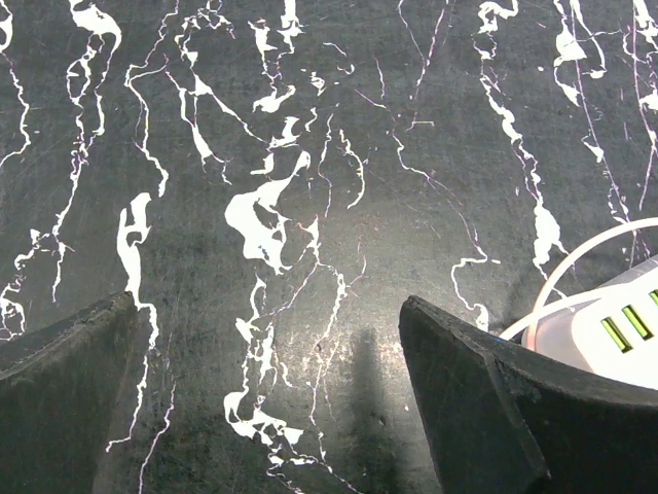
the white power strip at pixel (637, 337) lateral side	right
